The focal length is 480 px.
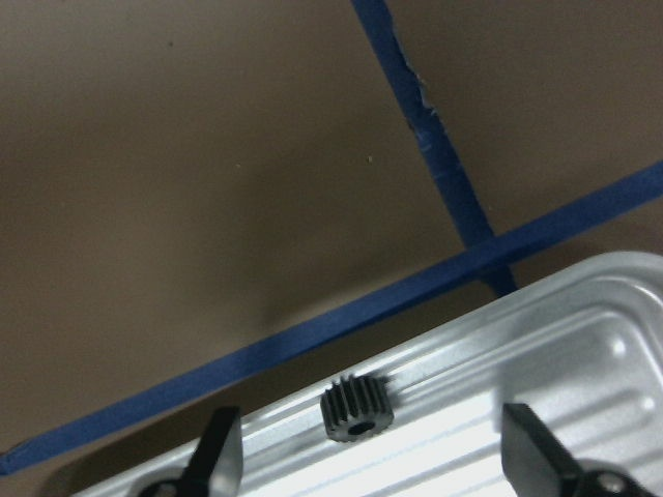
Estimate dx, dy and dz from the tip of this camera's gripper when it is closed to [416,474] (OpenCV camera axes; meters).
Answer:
(0.016, 0.019, 0.002)

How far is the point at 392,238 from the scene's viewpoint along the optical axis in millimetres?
164

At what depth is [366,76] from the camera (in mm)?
164

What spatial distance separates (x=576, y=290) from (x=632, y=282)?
16mm

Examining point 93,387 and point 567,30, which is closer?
point 567,30

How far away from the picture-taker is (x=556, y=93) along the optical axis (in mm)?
153

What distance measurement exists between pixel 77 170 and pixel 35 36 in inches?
2.18

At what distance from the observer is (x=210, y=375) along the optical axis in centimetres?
17.7

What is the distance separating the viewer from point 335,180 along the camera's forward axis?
167 millimetres

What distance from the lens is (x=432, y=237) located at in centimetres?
16.1

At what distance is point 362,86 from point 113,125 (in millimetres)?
94

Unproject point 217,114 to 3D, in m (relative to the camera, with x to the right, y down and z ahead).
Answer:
(-0.042, -0.048, 0.173)

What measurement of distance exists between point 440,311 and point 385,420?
0.040 meters

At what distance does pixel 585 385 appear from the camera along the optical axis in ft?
0.499

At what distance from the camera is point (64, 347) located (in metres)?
0.187

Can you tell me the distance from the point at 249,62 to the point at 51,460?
172 millimetres

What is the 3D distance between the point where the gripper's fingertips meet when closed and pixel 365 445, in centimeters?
1.1

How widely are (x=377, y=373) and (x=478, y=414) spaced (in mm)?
35

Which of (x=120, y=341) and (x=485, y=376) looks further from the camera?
(x=120, y=341)

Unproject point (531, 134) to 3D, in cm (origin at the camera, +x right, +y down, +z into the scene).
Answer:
(6.4, -3.7, 15.5)

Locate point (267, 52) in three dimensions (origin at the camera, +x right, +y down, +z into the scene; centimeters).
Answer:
(-2.3, -6.9, 17.0)

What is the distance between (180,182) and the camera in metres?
0.176

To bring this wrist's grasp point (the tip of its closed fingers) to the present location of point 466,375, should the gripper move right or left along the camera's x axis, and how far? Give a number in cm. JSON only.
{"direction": "right", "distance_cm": 3.2}

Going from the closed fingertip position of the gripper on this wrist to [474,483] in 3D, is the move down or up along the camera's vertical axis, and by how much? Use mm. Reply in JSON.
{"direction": "down", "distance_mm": 20}
